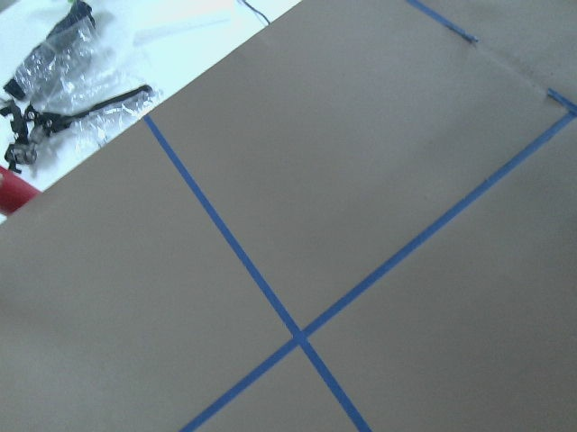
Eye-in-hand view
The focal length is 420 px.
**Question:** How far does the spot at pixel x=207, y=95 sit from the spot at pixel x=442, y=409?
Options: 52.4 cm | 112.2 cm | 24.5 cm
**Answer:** 52.4 cm

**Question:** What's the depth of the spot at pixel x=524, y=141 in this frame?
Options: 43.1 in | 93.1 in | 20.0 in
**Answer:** 20.0 in

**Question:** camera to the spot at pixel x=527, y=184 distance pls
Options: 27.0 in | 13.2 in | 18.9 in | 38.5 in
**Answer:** 18.9 in

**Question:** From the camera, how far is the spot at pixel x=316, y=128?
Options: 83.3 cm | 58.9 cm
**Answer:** 58.9 cm

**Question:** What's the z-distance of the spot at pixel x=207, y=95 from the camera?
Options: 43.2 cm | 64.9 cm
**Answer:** 64.9 cm

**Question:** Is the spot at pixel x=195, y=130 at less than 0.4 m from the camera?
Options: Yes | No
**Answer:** No

